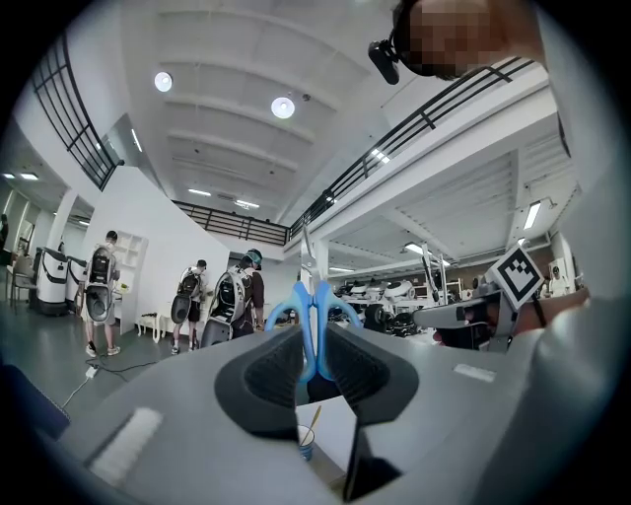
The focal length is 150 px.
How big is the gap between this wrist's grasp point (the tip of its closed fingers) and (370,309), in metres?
1.384

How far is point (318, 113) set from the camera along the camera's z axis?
3.688m

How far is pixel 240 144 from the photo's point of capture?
4.595 m

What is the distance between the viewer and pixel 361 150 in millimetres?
4723

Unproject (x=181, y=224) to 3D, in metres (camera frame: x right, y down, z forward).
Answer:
(-2.880, -0.586, 2.552)

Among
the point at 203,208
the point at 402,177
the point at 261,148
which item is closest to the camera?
the point at 402,177

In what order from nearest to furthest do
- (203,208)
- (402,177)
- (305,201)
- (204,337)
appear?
1. (204,337)
2. (402,177)
3. (203,208)
4. (305,201)

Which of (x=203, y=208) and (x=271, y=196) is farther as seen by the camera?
(x=271, y=196)

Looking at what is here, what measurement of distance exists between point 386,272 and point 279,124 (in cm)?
542.4

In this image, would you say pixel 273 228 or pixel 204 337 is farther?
pixel 273 228

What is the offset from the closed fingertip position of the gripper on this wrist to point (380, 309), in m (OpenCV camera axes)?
(0.576, 0.469, 1.122)

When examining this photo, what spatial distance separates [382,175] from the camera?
1.730m

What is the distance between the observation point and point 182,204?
3.869 metres

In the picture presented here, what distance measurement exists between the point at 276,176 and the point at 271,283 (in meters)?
4.723

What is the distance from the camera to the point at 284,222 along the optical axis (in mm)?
8858

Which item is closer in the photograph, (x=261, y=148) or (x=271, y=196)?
(x=261, y=148)

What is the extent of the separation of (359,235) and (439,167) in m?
2.406

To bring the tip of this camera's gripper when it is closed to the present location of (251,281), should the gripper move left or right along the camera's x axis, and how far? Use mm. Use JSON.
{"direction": "left", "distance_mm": 605}

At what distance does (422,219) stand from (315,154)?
4.242 metres

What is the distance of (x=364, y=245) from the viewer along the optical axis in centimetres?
409.4

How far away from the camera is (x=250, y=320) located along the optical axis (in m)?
1.259

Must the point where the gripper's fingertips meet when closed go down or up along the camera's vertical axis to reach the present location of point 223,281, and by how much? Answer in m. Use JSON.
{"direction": "down", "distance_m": 0.223}

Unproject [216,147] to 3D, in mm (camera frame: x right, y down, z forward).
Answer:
(-3869, -4079, 4478)

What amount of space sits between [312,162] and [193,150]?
492.3cm

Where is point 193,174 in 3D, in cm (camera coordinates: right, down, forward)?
(-573.8, -366.1, 539.1)

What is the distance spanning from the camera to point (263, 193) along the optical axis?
23.727 ft

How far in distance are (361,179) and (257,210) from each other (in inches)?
270.34
